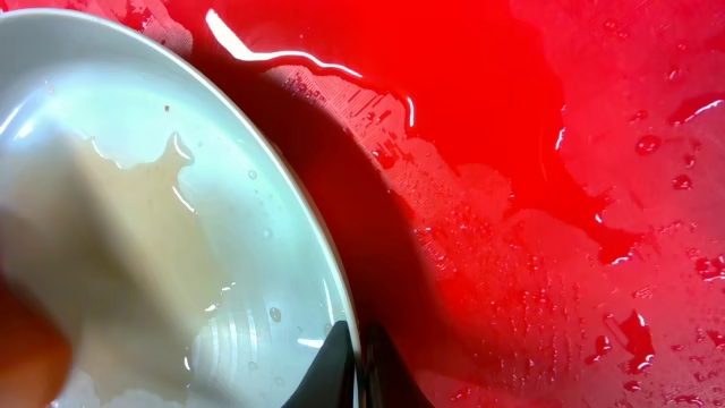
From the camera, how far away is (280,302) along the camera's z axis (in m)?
0.102

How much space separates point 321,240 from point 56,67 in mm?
99

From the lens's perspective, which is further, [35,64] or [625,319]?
[35,64]

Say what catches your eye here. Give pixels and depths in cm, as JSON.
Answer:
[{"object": "wet tray", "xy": [566, 170], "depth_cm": 7.7}]

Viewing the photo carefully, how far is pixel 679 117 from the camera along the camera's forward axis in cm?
6.9

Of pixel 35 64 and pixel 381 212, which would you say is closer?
pixel 381 212

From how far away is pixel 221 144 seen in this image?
0.099m

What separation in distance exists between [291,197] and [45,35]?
8.7 centimetres

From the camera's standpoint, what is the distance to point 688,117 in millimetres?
69

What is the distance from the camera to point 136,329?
121 millimetres

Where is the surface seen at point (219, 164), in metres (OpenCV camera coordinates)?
(-0.038, -0.010, 0.100)

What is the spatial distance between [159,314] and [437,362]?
88 mm

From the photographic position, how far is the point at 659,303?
0.246ft

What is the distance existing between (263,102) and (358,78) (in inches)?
1.06

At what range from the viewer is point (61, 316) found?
133 mm

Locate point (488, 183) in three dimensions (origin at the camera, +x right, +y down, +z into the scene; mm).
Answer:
(29, -4, 82)

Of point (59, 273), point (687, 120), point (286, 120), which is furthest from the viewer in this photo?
point (59, 273)

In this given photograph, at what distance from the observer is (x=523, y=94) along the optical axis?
0.077 metres
